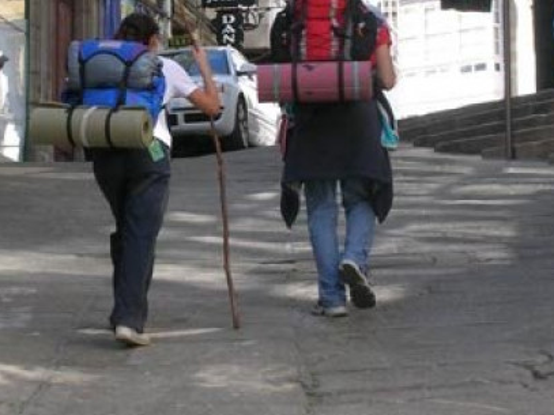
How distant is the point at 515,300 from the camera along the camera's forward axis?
7.42 meters

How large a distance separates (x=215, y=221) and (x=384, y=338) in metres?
4.40

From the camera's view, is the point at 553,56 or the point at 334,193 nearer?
the point at 334,193

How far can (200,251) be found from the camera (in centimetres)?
967

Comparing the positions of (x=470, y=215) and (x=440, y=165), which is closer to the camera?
(x=470, y=215)

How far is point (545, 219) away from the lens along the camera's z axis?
1052 centimetres

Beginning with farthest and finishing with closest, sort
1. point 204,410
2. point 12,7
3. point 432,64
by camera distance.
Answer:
point 432,64
point 12,7
point 204,410

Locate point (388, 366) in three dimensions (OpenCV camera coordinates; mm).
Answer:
(436, 623, 6035)

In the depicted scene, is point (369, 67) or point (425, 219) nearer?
point (369, 67)

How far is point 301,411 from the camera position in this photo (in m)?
5.34

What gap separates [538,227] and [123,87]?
4.31 m

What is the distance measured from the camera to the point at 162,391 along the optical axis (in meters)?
5.66

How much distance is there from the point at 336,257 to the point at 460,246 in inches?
96.6

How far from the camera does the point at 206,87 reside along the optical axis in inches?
273

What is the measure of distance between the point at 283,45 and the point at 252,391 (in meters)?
2.15

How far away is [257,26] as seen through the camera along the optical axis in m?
37.9

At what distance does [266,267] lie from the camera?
9.06 metres

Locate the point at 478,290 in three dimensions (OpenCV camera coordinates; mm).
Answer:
(1014, 418, 7793)

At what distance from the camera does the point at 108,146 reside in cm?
652

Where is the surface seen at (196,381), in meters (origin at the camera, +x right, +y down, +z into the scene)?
(-0.30, 0.66, 5.80)

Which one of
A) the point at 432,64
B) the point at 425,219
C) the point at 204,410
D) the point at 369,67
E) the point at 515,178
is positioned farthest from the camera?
the point at 432,64

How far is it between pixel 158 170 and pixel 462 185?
21.1 ft

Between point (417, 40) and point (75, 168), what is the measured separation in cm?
3980
